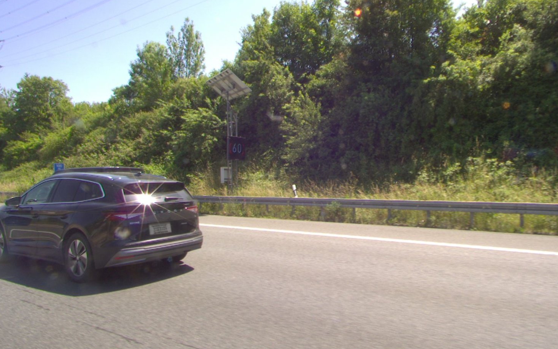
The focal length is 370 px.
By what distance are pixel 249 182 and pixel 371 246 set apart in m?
12.5

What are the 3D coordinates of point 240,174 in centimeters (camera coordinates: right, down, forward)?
(-214, -2, 2170)

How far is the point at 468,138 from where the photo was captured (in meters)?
16.4

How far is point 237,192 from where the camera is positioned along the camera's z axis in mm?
18997

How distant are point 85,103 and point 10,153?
32.8 ft

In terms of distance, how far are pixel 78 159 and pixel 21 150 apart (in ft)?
52.3

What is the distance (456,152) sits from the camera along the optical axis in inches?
638

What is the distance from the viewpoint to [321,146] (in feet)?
61.3

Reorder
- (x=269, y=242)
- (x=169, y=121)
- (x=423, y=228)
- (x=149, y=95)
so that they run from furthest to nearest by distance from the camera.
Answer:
(x=149, y=95) > (x=169, y=121) > (x=423, y=228) > (x=269, y=242)

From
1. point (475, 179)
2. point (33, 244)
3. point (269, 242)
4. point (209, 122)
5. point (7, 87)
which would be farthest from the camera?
point (7, 87)

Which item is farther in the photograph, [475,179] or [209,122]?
[209,122]

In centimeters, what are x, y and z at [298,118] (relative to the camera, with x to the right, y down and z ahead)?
(103, -279, 1958)

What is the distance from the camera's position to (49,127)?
48119mm

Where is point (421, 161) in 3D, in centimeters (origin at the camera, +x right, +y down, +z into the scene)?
(659, -57, 1690)

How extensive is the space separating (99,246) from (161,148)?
22.3 metres

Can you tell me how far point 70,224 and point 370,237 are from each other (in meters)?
6.76

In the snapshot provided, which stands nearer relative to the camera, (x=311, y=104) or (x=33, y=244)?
(x=33, y=244)

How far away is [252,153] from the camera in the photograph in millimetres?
23178

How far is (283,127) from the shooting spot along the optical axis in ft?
73.4

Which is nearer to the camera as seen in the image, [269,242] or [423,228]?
[269,242]

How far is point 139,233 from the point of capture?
555 cm

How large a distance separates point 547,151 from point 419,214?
6.23 metres

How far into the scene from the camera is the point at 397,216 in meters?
12.7
